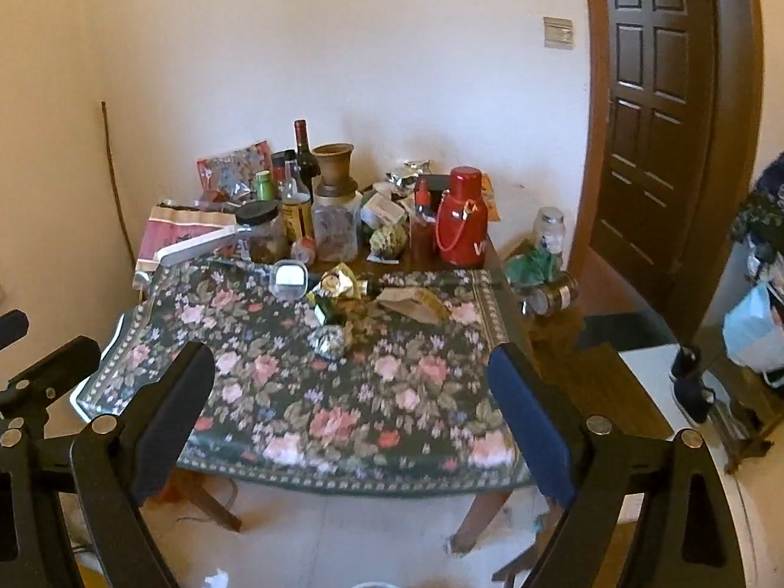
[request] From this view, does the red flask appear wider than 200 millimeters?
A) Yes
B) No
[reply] B
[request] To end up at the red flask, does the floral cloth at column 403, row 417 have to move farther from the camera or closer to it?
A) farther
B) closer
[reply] A
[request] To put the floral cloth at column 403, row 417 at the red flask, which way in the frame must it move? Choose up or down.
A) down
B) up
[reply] B
